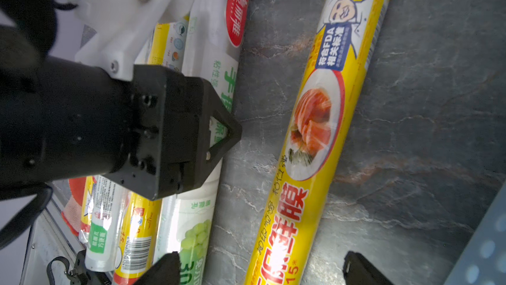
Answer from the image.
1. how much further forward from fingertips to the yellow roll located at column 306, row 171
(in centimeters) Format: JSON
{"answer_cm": 4.8}
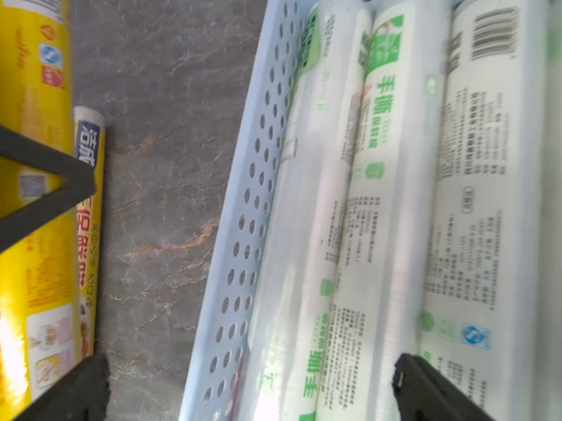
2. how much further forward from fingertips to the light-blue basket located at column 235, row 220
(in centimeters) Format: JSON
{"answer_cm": 8.6}
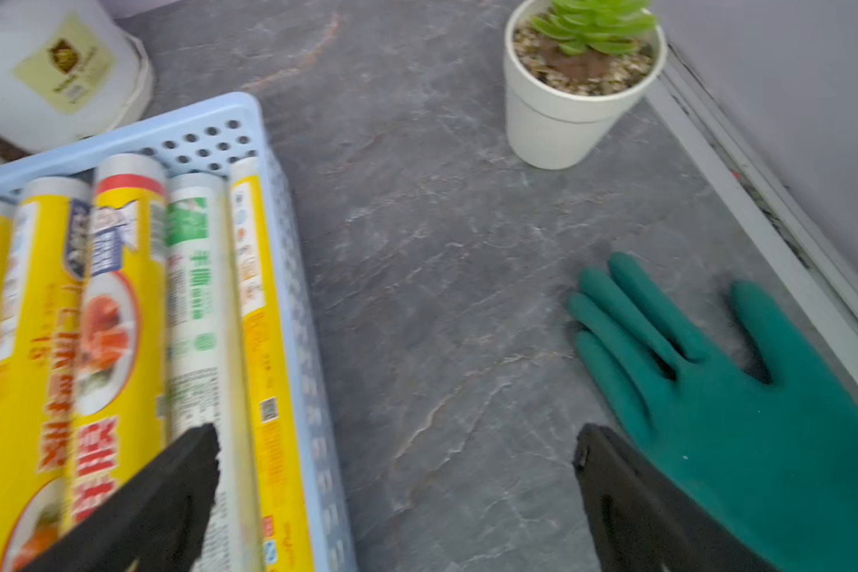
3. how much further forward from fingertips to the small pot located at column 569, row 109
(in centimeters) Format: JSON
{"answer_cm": 17.7}
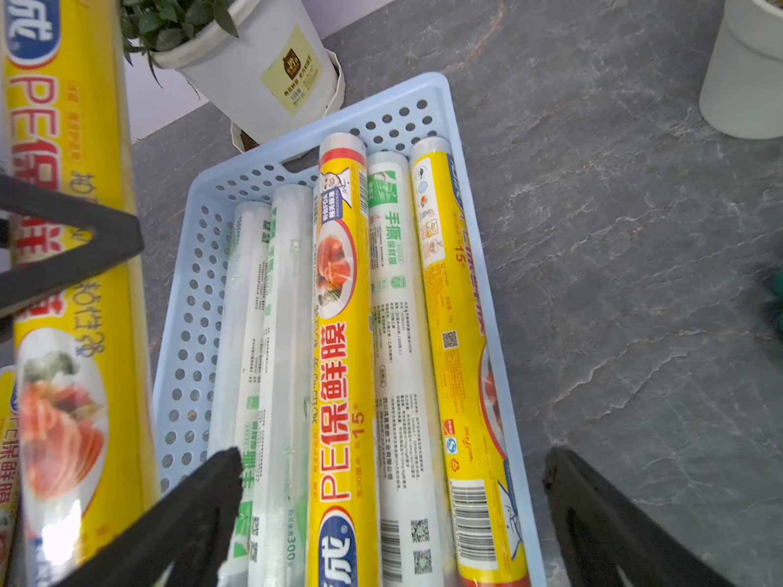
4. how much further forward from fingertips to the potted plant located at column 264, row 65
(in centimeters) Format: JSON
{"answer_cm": 30.6}
